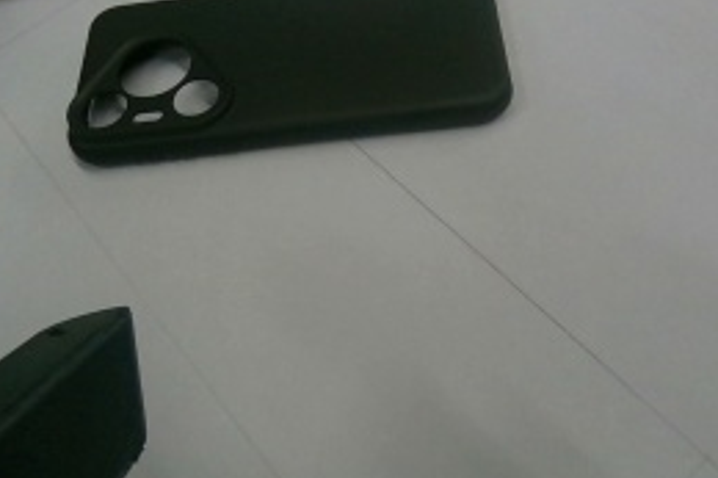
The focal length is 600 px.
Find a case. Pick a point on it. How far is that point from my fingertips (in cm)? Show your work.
Where the fingertips would meet: pixel (427, 333), depth ~ 11.2 cm
Case: pixel (307, 56), depth ~ 22.5 cm
Forward = object depth - fingertip depth = 22.5 - 11.2 = 11.3 cm
Right of the fingertips ~ -3.6 cm
Down from the fingertips ~ -9.7 cm
Distance = sqrt(forward**2 + right**2 + down**2) = sqrt(11.3**2 + (-3.6)**2 + (-9.7)**2) = 15.3 cm
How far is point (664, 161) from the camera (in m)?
0.203
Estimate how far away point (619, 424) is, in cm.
17.0
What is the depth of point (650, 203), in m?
0.197
